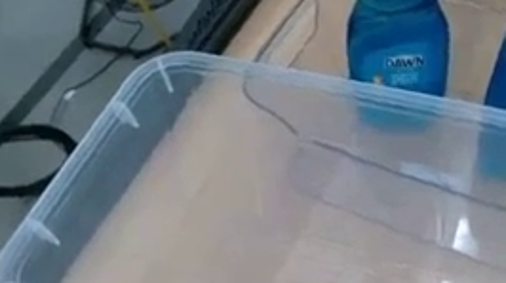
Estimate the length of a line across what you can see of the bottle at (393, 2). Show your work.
Actual size ≈ 5.6 cm
Endpoints: (356, 2), (438, 2)
Size in the image = 438 − 356 = 82 px
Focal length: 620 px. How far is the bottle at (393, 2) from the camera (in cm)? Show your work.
Depth = focal length × actual size / size in the image = 620 × 5.6 / 82 = 42.3 cm
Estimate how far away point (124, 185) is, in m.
0.374
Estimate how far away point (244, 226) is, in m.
0.475
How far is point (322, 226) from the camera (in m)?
0.462
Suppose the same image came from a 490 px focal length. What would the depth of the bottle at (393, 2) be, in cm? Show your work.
Depth = focal length × actual size / size in the image = 490 × 5.6 / 82 = 33.5 cm
